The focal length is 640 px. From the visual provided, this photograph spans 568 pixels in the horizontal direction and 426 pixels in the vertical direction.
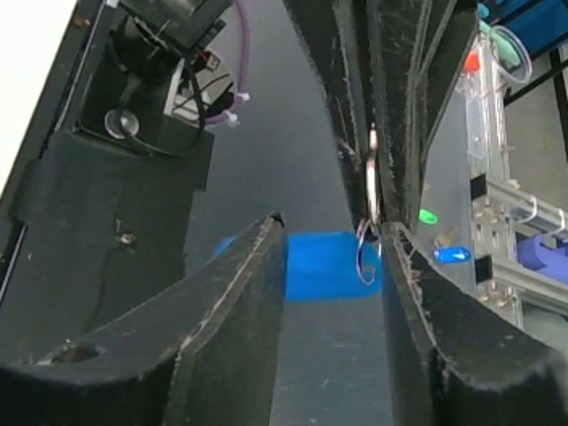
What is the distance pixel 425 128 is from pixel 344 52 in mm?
39

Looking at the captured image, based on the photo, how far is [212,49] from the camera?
0.67 metres

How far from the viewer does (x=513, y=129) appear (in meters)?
2.41

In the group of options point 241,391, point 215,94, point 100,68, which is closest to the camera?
point 241,391

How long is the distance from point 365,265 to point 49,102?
0.47 m

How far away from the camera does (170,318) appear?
0.09 m

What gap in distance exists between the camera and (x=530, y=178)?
235.2 centimetres

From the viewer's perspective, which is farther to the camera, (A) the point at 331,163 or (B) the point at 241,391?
(A) the point at 331,163

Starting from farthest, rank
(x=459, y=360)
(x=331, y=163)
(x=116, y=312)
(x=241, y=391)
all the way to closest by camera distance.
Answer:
(x=331, y=163) > (x=116, y=312) > (x=241, y=391) > (x=459, y=360)

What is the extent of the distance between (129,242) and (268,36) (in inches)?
12.18

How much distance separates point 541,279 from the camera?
819 millimetres

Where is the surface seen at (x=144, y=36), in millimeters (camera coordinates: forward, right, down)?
(548, -119, -152)

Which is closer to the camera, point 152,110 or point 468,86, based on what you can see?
point 152,110

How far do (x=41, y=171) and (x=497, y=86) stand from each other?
2.251 feet

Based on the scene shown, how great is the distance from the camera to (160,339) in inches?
3.29

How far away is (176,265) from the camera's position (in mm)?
566

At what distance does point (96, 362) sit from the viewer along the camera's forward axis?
7.3cm

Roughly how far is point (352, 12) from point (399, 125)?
0.097 ft

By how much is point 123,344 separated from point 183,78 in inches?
22.83

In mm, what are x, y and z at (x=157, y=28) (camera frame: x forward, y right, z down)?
(505, -100, -147)

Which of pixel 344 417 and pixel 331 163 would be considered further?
pixel 331 163

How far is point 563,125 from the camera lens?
2638 mm

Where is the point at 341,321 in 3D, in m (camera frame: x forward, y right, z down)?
(0.643, 0.058, 0.108)
